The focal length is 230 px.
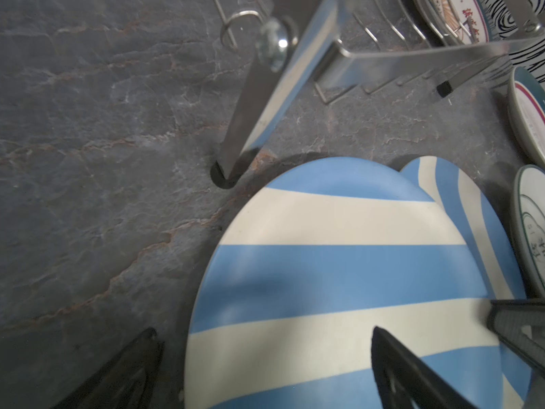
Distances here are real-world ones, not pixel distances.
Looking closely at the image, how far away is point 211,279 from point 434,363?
14.6 cm

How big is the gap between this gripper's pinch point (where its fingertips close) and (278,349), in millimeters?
21

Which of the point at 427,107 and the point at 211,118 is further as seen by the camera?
the point at 427,107

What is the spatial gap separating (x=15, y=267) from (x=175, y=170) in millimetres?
70

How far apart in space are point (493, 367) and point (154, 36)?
0.938ft

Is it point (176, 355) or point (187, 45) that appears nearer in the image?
point (176, 355)

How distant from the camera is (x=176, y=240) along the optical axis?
11.0cm

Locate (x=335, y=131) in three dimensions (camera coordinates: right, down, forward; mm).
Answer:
(50, -54, 183)

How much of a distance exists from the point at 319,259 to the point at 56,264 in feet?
0.394

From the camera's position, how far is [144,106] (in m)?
0.119

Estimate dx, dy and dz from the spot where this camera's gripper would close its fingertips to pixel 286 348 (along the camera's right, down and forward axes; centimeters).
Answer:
(1.0, 1.3, 1.8)

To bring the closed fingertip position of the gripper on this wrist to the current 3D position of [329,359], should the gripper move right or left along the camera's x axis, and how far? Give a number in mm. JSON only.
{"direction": "right", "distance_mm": 33}

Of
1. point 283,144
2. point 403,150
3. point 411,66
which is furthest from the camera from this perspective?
point 403,150

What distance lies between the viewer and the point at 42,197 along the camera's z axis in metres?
0.091

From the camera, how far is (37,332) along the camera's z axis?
0.081 meters

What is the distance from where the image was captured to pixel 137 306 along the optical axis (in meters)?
0.097

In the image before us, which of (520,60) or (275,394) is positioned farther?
(520,60)

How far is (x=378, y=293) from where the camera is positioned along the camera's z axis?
141mm

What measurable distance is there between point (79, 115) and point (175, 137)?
0.042 metres

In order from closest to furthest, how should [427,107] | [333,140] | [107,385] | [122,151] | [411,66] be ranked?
1. [107,385]
2. [411,66]
3. [122,151]
4. [333,140]
5. [427,107]

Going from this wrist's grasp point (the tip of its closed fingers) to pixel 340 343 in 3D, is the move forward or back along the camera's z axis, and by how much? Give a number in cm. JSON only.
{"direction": "forward", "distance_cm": 3.0}

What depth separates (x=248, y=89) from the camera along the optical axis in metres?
0.073

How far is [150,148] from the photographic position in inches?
4.53

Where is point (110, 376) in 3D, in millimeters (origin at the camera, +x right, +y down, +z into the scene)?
(-47, 47, 65)

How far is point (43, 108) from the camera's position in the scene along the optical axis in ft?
0.323

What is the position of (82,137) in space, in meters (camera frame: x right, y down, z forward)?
(-0.087, -0.029, 0.103)
